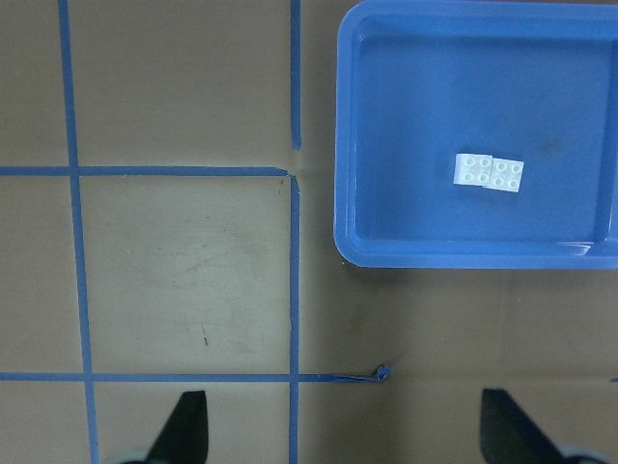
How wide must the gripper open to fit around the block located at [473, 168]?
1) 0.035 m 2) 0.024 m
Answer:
1
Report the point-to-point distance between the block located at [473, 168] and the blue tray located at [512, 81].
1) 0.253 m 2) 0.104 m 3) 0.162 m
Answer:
2
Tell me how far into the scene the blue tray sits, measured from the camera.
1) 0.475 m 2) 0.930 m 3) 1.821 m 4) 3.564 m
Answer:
1
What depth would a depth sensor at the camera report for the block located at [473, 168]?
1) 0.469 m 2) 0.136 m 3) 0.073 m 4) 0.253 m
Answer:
1
